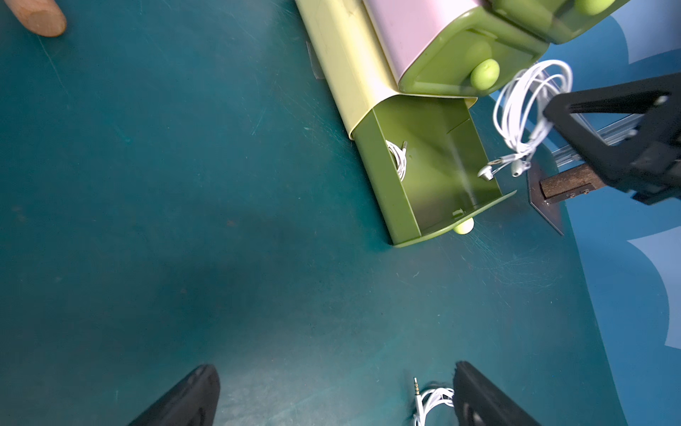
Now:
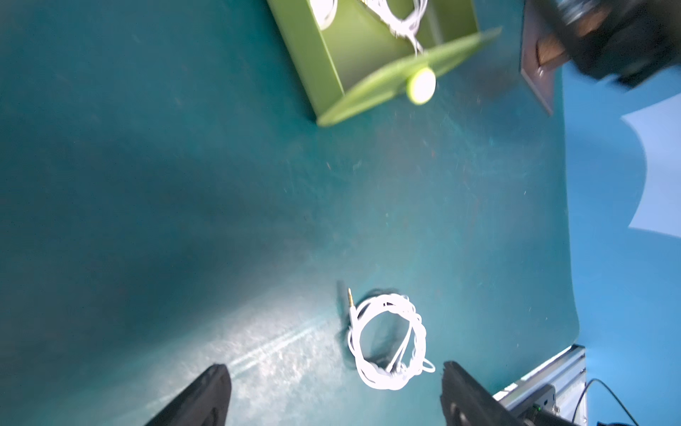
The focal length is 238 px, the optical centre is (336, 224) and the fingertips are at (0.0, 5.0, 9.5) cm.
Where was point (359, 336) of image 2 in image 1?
[423, 423]
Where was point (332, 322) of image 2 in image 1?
[400, 408]
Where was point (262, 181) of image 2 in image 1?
[356, 284]
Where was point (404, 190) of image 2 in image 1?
[451, 295]
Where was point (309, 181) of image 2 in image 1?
[385, 285]
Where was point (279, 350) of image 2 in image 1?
out of view
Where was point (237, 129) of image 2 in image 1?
[344, 248]
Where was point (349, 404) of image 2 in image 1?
out of view
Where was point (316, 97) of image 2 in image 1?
[397, 231]
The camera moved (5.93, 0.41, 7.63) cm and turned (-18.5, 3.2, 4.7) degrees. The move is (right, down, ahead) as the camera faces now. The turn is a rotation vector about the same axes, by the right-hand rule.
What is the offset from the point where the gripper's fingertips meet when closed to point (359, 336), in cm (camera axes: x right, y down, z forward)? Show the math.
Same point in image 1: (423, 423)
Lens distortion: small
Corrected for the turn = (423, 423) rotated by (18.5, -3.2, -4.7) degrees = (405, 310)
Parallax in x = 405 - 359 = 46 px
Pixels from centre = 405 - 336 = 69 px
Depth = (focal length * move right - pixels from centre * move ahead) / parallax = (238 * 5.93 - 69 * 7.63) / 46 = (1411.34 - 526.47) / 46 = 884.87 / 46 = 19.2 cm
Right of the camera ~ 1.8 cm
Down from the camera ~ 8.5 cm
From the fingertips = (right, down, depth) - fingertips = (1.8, 8.5, 19.2) - (0.0, 5.0, 9.5) = (1.8, 3.5, 9.7) cm
Between the fingers? no
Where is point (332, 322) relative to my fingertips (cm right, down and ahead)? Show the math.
Same point in image 1: (400, 408)
Lens distortion: small
Corrected for the turn = (400, 408) rotated by (18.5, -3.2, -4.7) degrees = (386, 301)
Parallax in x = 386 - 332 = 54 px
Pixels from centre = 386 - 336 = 50 px
Depth = (focal length * move right - pixels from centre * move ahead) / parallax = (238 * 5.93 - 50 * 7.63) / 54 = (1411.34 - 381.5) / 54 = 1029.84 / 54 = 19.1 cm
Right of the camera ~ -0.4 cm
Down from the camera ~ 7.4 cm
From the fingertips = (right, down, depth) - fingertips = (-0.4, 7.4, 19.1) - (0.0, 5.0, 9.5) = (-0.4, 2.4, 9.6) cm
Between the fingers? no
